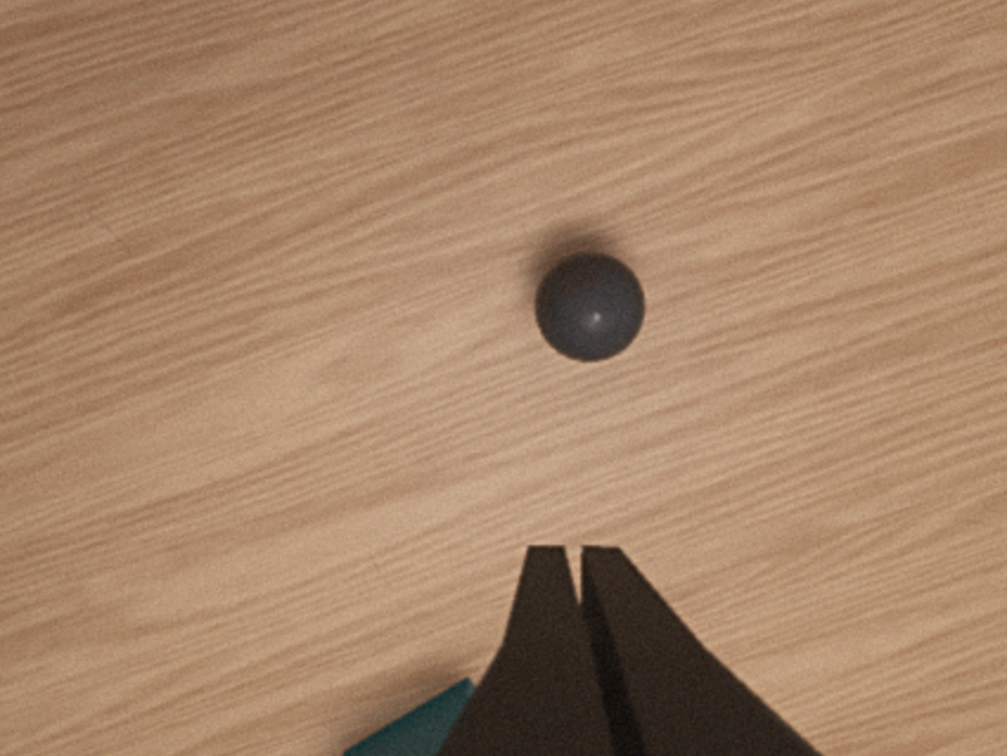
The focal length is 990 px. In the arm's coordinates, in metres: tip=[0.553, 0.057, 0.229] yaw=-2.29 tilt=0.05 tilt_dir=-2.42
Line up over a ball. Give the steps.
Ball: pixel (588, 306)
Spot straight below the gripper: (494, 273)
Error right in the image ≈ 0.031 m
Error up in the image ≈ -0.006 m
Image right, in the arm's axes = (cos(yaw), sin(yaw)) = (cos(-2.29), sin(-2.29)) = (-0.659, -0.752)
Image up, in the arm's axes = (-sin(yaw), cos(yaw)) = (0.752, -0.659)
Move = error right * image right + error up * image up = 0.031 * (-0.659, -0.752) + (-0.006) * (0.752, -0.659) = (-0.025, -0.019) m
New position = tip + move = (0.553, 0.057) + (-0.025, -0.019) = (0.528, 0.038) m
Length of the move = sqrt((-0.025)^2 + (-0.019)^2) = 0.031 m
Lined up already (within 0.02 m)? 0.031 >= 0.02, so no
